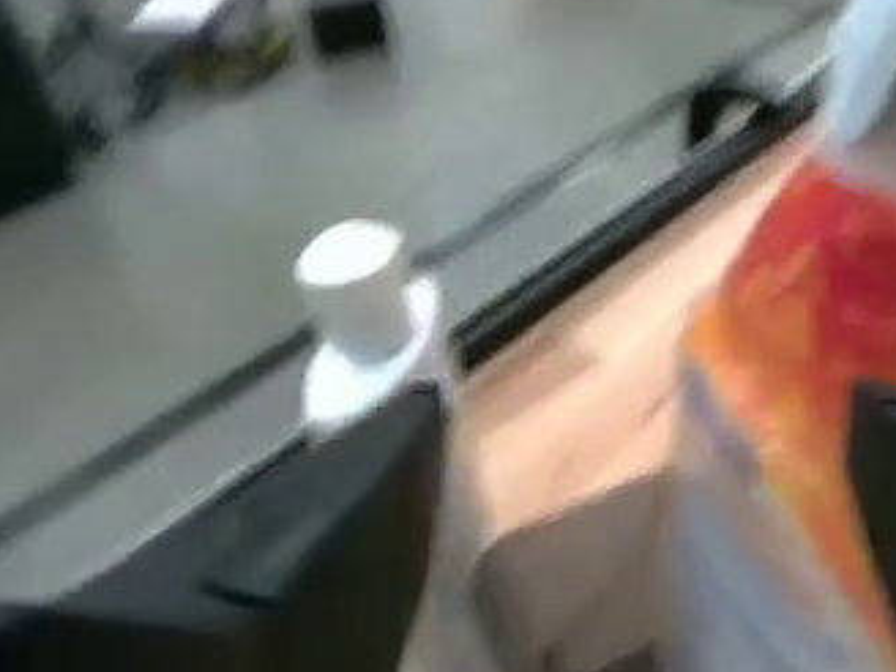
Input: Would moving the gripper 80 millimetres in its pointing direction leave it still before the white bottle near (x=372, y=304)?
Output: yes
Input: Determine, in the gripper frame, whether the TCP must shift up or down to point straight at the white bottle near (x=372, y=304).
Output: down
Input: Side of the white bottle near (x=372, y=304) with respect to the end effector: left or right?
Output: left
